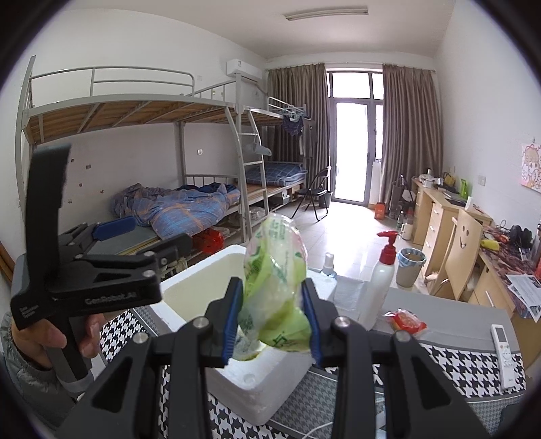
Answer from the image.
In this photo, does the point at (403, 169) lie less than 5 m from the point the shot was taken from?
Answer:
Yep.
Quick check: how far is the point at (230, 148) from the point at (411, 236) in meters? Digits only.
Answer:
2.90
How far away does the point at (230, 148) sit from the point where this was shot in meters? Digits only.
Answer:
3.06
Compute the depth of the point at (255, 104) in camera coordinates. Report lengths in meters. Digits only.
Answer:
3.34
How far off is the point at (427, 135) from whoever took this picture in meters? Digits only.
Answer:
2.33
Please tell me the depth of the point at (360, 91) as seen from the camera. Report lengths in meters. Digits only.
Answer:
2.78
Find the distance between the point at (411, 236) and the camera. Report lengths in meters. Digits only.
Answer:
2.15
